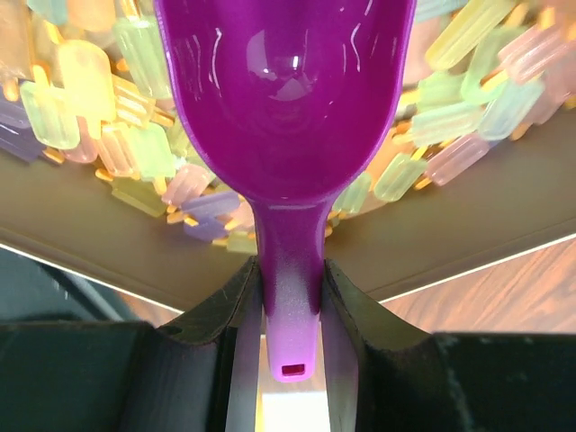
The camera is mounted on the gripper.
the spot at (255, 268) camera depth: 5 in
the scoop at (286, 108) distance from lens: 4 in
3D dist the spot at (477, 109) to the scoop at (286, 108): 3 in
